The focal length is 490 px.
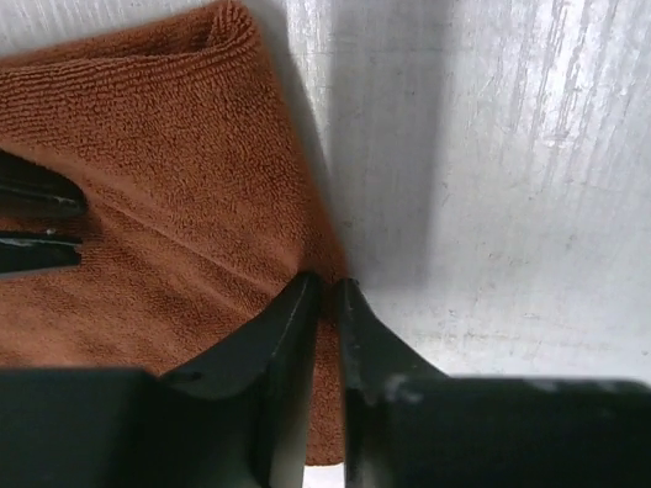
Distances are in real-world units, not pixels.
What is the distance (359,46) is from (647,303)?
108 mm

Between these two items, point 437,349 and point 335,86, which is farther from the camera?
point 437,349

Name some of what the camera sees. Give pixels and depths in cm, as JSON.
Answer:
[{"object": "brown towel", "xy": [136, 175], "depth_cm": 13.2}]

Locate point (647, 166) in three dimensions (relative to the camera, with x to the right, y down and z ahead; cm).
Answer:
(7.6, -1.8, 11.0)

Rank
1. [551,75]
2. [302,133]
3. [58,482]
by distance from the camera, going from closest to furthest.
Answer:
[58,482], [551,75], [302,133]

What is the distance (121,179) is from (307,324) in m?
0.066

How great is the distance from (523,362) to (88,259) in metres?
0.147

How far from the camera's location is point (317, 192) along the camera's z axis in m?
0.132

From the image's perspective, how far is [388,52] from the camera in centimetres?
10.7

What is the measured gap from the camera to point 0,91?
0.406 feet

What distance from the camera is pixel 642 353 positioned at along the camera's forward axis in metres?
0.146

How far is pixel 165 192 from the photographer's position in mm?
134

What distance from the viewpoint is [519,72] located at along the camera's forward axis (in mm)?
103

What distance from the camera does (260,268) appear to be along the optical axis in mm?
146

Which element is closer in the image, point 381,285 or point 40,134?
point 40,134

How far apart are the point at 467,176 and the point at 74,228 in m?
0.119

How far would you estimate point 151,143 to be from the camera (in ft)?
0.412

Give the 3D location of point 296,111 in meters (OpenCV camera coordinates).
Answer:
(-0.007, -0.033, 0.121)
